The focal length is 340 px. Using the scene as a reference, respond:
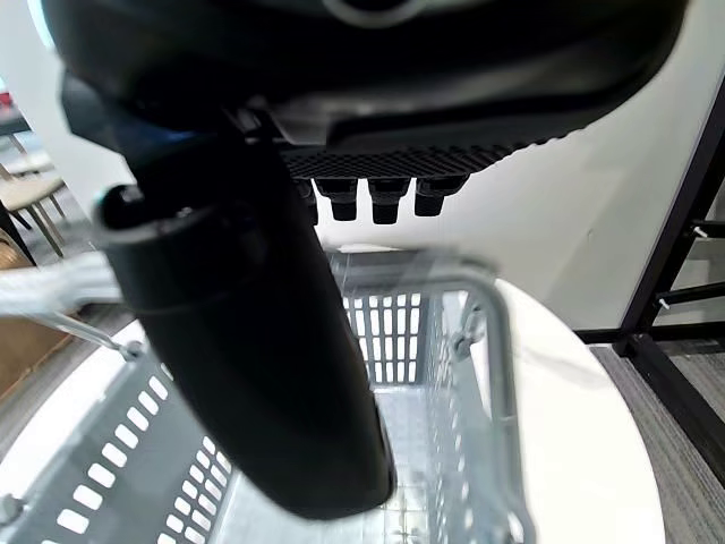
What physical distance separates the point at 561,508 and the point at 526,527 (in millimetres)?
209

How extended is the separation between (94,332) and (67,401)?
1.272 ft

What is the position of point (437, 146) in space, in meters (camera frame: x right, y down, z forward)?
(0.015, -0.025, 0.065)

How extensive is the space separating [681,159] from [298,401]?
0.859 metres

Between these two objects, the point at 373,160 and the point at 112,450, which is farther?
the point at 112,450

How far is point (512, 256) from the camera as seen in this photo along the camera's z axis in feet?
2.462

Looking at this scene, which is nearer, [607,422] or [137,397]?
[137,397]

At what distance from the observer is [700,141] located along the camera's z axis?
0.597 metres

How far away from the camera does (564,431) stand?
0.350 m

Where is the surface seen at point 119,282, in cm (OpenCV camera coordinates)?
(-3.6, 0.0, 5.1)

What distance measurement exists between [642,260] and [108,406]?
96.0cm

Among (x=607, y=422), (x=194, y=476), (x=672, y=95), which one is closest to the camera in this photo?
(x=194, y=476)

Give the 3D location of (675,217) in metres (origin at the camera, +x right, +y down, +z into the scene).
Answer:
(0.631, -0.129, 0.682)

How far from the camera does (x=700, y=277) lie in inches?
29.20

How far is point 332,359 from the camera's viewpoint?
6.4cm

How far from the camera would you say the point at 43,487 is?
18.2cm

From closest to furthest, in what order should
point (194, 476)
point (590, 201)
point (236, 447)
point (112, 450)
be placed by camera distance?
point (236, 447)
point (112, 450)
point (194, 476)
point (590, 201)

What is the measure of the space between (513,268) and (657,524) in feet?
1.821

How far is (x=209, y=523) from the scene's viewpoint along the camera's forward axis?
29.6 centimetres

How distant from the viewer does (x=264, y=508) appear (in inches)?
12.92

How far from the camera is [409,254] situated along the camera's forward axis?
0.628ft

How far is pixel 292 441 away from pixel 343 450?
14 millimetres

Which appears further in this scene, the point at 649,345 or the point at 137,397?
the point at 649,345
